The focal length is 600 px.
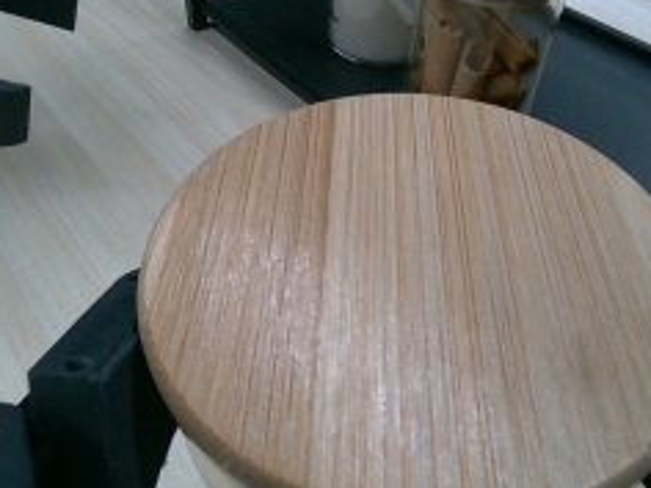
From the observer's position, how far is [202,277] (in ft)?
0.245

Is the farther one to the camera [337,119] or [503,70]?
[503,70]

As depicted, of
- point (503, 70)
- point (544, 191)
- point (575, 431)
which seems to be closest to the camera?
point (575, 431)

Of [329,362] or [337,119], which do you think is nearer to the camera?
[329,362]

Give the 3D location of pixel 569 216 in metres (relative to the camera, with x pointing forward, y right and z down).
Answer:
(0.081, 0.033, -0.004)

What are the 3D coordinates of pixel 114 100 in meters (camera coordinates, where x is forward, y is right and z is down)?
(0.336, -0.117, -0.080)

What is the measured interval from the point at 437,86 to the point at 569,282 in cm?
22.7

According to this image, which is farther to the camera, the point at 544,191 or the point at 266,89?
the point at 266,89

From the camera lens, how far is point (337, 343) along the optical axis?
0.068m

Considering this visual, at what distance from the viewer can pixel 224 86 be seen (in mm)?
349

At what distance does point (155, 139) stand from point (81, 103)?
0.187 feet

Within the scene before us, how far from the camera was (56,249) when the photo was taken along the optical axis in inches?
10.07

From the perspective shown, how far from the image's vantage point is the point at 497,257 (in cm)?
7.6

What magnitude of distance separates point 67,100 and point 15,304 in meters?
0.146

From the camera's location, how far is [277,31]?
1.218 ft

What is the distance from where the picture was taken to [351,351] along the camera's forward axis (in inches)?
2.64

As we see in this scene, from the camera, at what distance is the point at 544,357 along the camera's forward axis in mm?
67

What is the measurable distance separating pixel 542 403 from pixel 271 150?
5.2 centimetres

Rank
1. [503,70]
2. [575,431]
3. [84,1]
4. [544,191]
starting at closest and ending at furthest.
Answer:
[575,431] < [544,191] < [503,70] < [84,1]

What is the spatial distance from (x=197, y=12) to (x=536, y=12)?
222 mm

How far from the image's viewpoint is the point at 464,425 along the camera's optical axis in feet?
0.200

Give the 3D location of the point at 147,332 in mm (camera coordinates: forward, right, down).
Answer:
(69, -20, 10)
